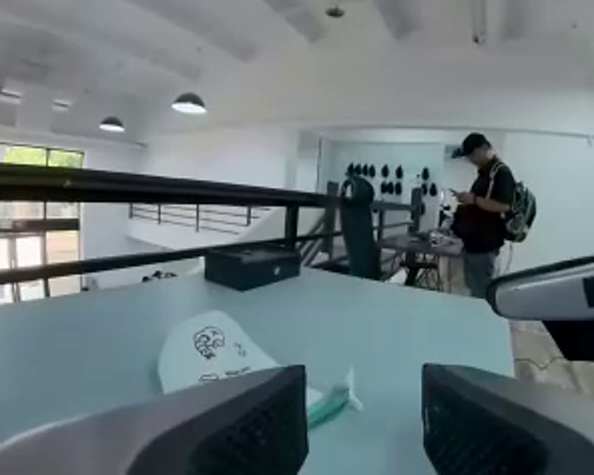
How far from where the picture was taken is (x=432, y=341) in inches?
19.11

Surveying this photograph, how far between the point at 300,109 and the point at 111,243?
510.5 centimetres

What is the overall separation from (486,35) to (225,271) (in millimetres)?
4378

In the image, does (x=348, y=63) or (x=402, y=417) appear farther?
(x=348, y=63)

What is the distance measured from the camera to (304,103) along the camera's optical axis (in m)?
4.865

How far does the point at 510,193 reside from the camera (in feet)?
5.805

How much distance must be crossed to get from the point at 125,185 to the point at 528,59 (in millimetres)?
4654

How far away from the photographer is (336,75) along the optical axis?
4514 millimetres

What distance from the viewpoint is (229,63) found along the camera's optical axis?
17.695 feet

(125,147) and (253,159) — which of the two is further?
(125,147)

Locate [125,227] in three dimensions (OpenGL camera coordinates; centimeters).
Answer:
(-404.8, 19.9, -703.0)

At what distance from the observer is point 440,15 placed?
3.134 metres

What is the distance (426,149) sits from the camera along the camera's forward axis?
4.759 meters

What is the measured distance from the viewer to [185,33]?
4.406 m

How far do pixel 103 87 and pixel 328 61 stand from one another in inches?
179.14

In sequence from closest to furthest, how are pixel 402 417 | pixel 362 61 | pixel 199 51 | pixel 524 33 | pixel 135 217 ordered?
pixel 402 417 < pixel 524 33 < pixel 362 61 < pixel 199 51 < pixel 135 217

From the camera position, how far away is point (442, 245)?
6.410 ft

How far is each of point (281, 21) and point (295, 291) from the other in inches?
191.11

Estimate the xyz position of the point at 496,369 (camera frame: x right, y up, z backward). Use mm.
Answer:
(283, -204, -366)

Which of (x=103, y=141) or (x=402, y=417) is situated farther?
(x=103, y=141)

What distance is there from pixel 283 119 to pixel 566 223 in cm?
467.3

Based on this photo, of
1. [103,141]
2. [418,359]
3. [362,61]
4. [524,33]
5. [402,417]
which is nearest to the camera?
[402,417]

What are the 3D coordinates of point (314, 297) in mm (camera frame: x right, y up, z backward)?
(39, -147, -741)
